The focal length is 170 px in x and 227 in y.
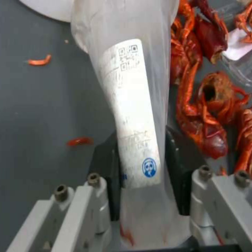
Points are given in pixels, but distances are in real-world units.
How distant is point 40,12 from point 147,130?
0.545ft

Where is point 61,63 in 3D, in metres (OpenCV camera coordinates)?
(-0.067, -0.049, 0.178)

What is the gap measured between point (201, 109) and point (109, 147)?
0.302ft

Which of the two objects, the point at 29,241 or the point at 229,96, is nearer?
the point at 29,241

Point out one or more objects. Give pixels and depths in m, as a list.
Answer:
- white printed label [134,116]: 0.103 m

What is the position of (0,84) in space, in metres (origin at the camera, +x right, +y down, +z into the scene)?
(-0.118, -0.030, 0.159)

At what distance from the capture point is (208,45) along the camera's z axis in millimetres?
175

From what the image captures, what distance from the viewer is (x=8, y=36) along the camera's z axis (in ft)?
0.58

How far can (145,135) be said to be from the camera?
0.10 meters

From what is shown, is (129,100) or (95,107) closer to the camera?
(129,100)

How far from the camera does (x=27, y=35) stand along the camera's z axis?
0.18 meters

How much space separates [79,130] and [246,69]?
0.21 m

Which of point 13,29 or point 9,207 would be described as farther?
point 13,29

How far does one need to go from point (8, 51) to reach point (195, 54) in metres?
0.19

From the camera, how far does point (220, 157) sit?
162 mm

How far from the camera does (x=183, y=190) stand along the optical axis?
9.0 centimetres

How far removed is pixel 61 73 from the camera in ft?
0.57

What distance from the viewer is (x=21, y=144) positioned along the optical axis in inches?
5.71
